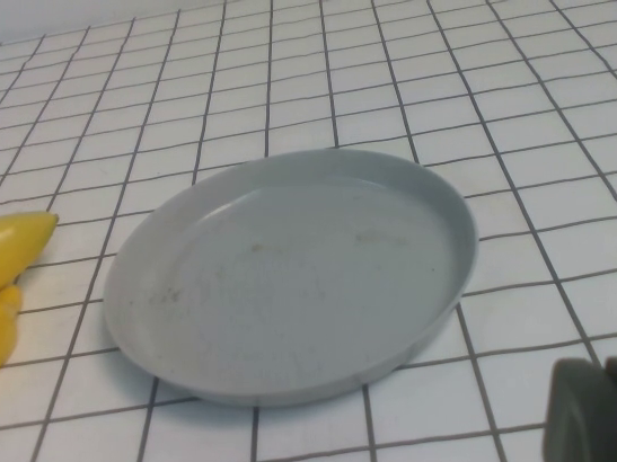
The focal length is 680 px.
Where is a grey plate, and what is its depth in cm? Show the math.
Location: (289, 283)
Opposite edges: (106, 326), (476, 233)
Apparent size = √((476 − 106)² + (326 − 233)²) = 382 px
Actual size ≈ 18.7 cm
Depth = focal length × actual size ÷ apparent size = 680 × 18.7 ÷ 382 = 33.3 cm
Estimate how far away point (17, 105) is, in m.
0.59
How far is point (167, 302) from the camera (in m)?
0.36
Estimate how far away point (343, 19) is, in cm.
62.7
